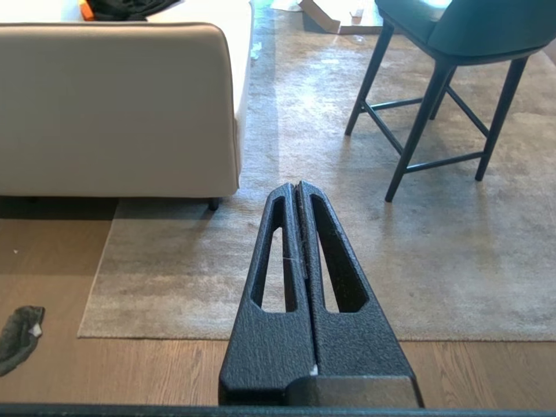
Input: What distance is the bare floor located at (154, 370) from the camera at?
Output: The distance from the camera to the bare floor located at (154, 370) is 95.8 centimeters.
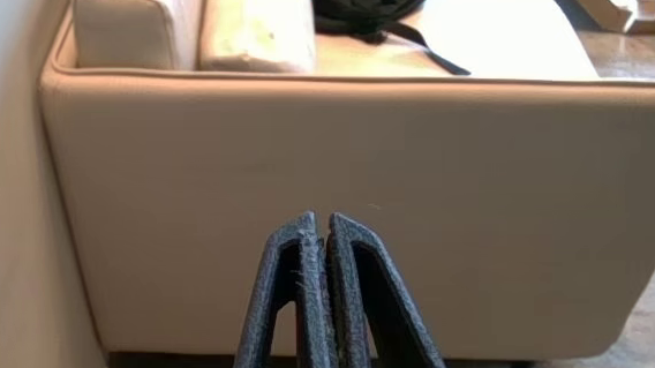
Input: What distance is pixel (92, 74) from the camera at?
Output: The distance from the camera to pixel (92, 74) is 87.0 centimeters.
